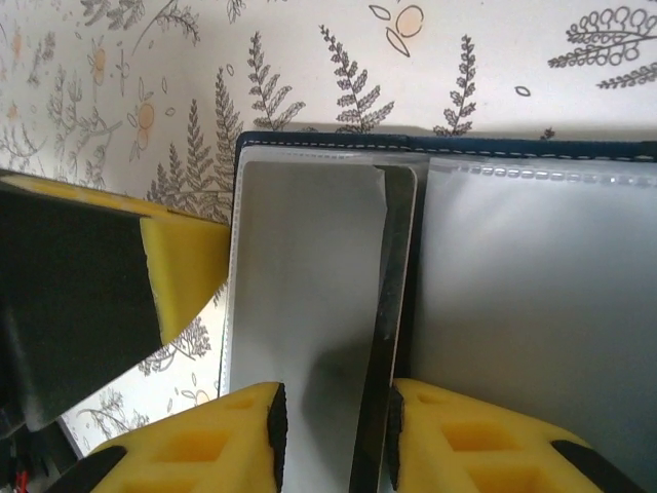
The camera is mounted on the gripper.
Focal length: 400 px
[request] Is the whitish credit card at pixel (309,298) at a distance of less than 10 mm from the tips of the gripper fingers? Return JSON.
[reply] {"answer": false}
